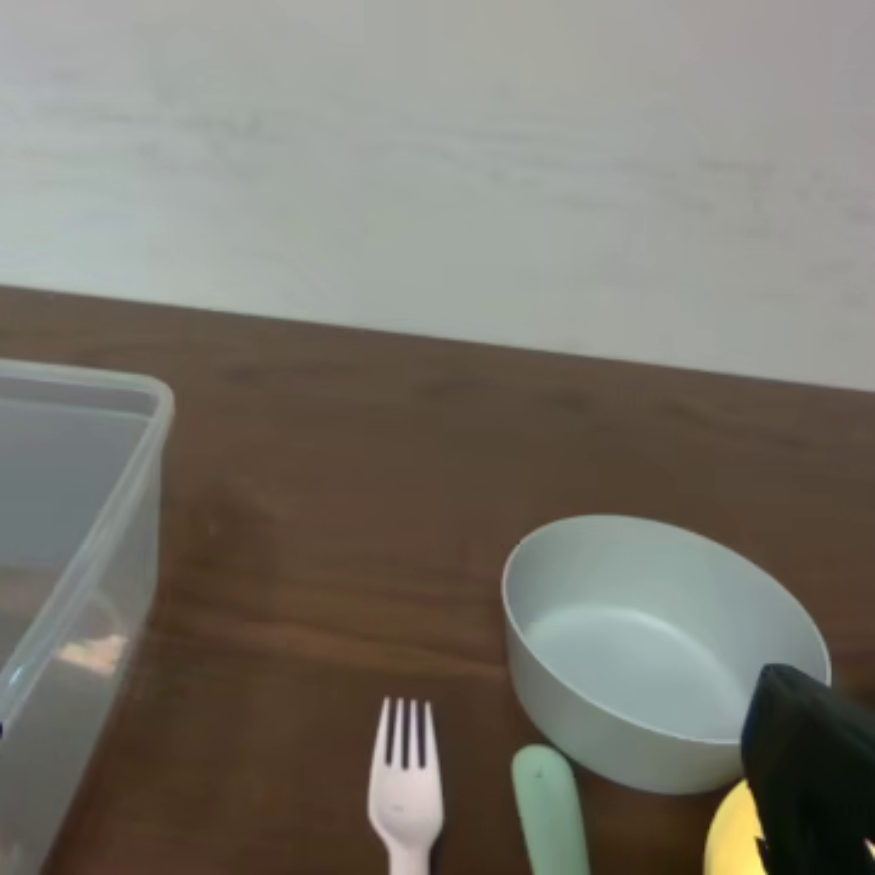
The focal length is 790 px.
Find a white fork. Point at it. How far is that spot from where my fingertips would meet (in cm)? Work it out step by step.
Where the fingertips would meet: pixel (355, 723), depth: about 9.5 cm
White fork: pixel (404, 805), depth: about 27.0 cm
Ahead = object depth - fingertip depth = 27.0 - 9.5 = 17.5 cm
Right of the fingertips: about 1.6 cm
Down from the fingertips: about 9.3 cm
Straight-line distance = sqrt(ahead^2 + right^2 + down^2) = sqrt(17.5^2 + 1.6^2 + 9.3^2) = 19.9 cm
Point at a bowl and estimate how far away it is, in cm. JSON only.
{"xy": [647, 618], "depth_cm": 35.8}
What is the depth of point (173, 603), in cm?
34.9
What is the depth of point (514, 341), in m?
0.613
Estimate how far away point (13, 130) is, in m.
0.568
